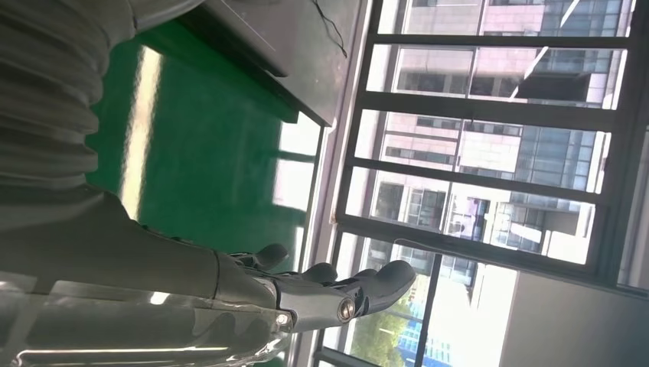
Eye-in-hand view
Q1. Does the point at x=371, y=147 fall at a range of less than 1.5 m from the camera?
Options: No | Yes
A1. No

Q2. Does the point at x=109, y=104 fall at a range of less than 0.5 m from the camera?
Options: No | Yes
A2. Yes

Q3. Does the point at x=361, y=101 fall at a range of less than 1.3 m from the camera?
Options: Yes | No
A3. No

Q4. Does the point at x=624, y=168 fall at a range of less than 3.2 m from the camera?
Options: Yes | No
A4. Yes

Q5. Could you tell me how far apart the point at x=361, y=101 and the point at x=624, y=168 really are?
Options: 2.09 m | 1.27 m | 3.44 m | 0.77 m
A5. 2.09 m

